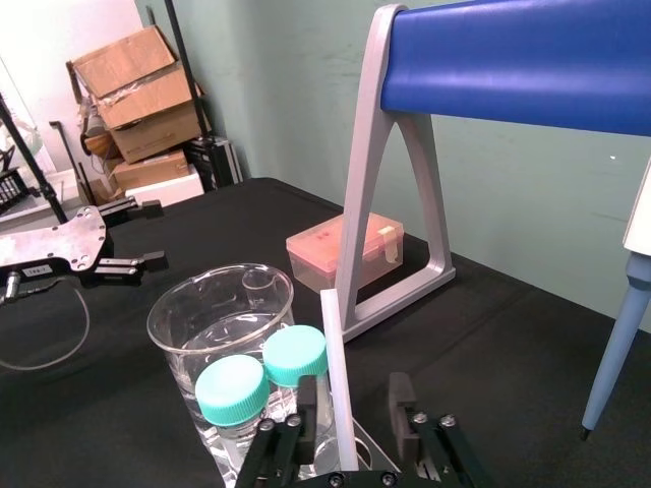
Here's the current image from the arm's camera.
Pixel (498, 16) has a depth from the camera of 228 mm.
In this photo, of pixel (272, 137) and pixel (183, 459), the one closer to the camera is pixel (183, 459).
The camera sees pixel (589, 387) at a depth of 304 mm.
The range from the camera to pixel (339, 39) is 936 mm.
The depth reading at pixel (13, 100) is 2118 mm.
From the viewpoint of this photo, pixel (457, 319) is 393 mm away.
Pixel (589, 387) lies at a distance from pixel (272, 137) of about 1318 mm.
